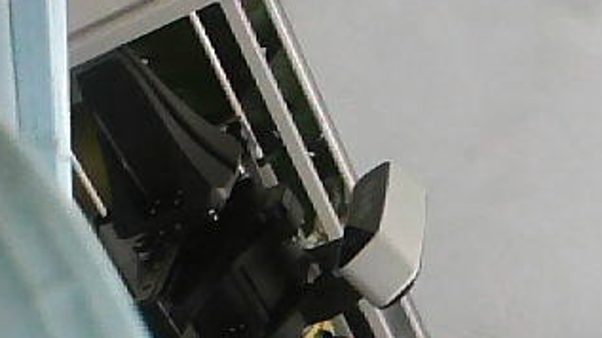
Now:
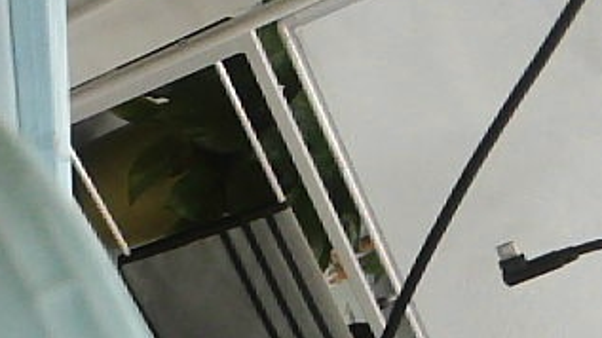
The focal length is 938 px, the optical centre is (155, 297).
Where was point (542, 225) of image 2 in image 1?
[522, 177]
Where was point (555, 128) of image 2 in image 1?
[537, 77]
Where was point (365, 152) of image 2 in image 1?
[345, 106]
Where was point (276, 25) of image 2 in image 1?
out of view
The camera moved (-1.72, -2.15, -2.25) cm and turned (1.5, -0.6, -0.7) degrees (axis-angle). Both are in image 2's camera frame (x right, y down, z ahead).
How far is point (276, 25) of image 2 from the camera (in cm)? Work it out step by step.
In image 1: out of view, so can't triangulate
Estimated depth ≈ 117.1 cm
